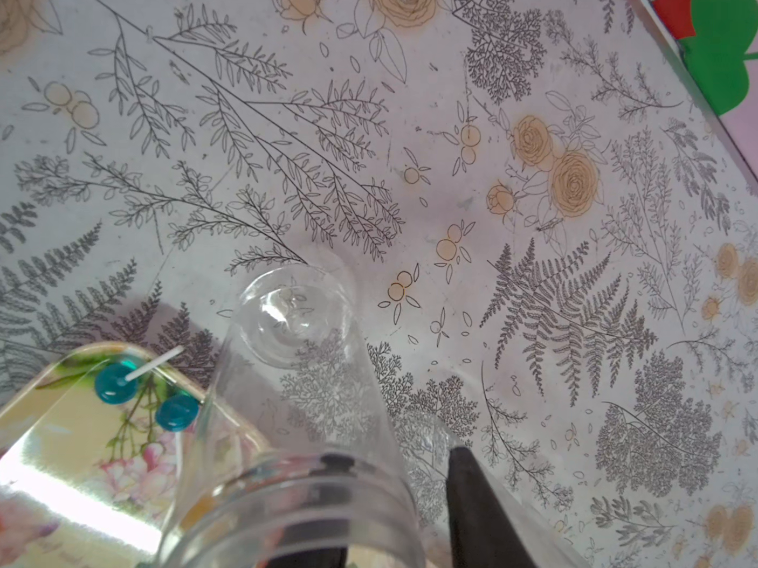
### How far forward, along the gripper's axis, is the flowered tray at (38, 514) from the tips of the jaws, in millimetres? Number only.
26

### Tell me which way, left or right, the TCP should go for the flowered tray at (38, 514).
left

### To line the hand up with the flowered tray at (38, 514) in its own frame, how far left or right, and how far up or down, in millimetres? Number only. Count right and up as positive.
[-147, -62]

